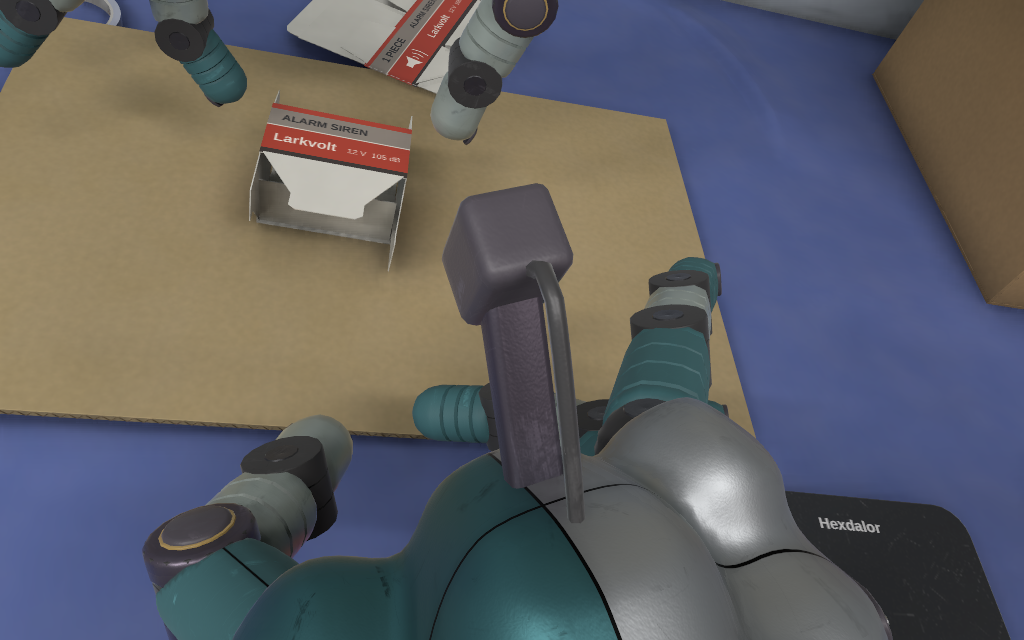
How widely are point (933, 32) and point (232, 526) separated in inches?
31.41

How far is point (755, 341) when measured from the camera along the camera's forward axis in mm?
571

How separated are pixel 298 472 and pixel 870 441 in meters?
0.41

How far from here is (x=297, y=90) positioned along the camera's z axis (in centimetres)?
59.9

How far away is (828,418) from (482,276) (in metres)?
0.47

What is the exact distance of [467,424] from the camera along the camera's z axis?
34.2 centimetres

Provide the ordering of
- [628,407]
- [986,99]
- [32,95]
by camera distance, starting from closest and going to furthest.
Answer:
[628,407] < [32,95] < [986,99]

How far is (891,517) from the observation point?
482 millimetres

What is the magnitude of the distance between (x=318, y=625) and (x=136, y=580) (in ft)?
0.88

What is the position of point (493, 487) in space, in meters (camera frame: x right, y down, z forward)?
(-0.004, 0.035, 0.164)

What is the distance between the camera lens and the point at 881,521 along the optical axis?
47.8 cm

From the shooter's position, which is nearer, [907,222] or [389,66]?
[389,66]

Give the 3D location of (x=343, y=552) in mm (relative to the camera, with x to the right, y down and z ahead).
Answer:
(-87, 120, 408)

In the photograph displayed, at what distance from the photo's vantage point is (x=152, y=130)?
21.19 inches

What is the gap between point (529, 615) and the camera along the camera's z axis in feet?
0.44

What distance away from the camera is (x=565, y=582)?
13.6 centimetres

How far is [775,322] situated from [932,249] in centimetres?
20.9

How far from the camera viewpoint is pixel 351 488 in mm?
430

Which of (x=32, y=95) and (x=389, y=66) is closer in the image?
(x=32, y=95)

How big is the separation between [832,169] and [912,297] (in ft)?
0.49

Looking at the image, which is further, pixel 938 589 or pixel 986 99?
pixel 986 99

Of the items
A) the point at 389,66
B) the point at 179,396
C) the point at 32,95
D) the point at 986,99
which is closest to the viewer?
the point at 179,396

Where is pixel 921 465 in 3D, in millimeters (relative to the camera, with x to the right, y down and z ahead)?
(279, 99, 537)
